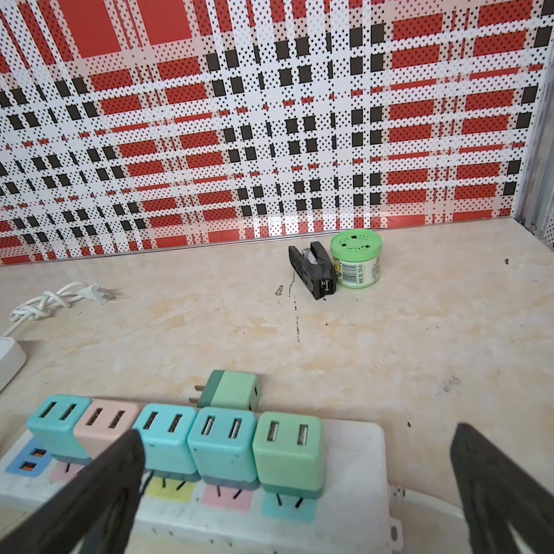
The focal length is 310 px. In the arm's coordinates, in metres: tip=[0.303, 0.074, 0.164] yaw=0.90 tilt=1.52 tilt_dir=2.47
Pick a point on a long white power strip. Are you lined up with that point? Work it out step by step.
Long white power strip: pixel (353, 456)
Spot straight below the gripper: below the picture
Error right in the picture ≈ 0.027 m
Error up in the picture ≈ 0.067 m
Picture right, in the arm's axes = (cos(yaw), sin(yaw)) = (cos(0.90), sin(0.90)) = (0.622, 0.783)
Picture up, in the arm's axes = (-sin(yaw), cos(yaw)) = (-0.783, 0.622)
Move = error right * picture right + error up * picture up = 0.027 * (0.622, 0.783) + 0.067 * (-0.783, 0.622) = (-0.036, 0.063) m
Goal = tip + move = (0.303, 0.074) + (-0.036, 0.063) = (0.267, 0.137) m
Length of the move = sqrt((-0.036)^2 + 0.063^2) = 0.073 m
Lined up (within 0.02 m)? 0.073 >= 0.02, so no
